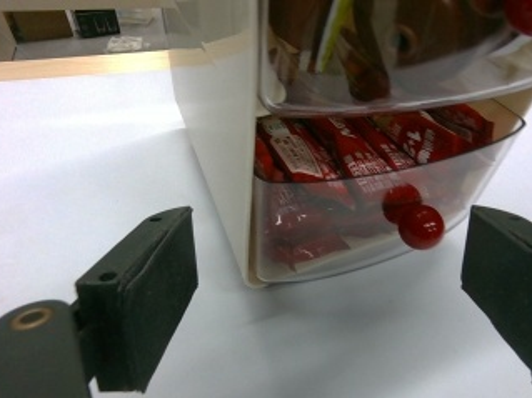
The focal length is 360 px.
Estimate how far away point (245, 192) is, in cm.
11.8
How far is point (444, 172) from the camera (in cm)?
15.1
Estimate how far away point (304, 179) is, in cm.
12.8
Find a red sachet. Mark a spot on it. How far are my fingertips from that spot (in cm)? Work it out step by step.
Where the fingertips would meet: at (332, 224), depth ≈ 11.4 cm
Red sachet: at (422, 137), depth ≈ 16.2 cm
Forward = object depth − fingertip depth = 16.2 − 11.4 = 4.8 cm
Right of the fingertips ≈ 4.4 cm
Down from the fingertips ≈ -3.6 cm
Total distance = √(forward² + right² + down²) = √(4.8² + 4.4² + (-3.6)²) = 7.4 cm
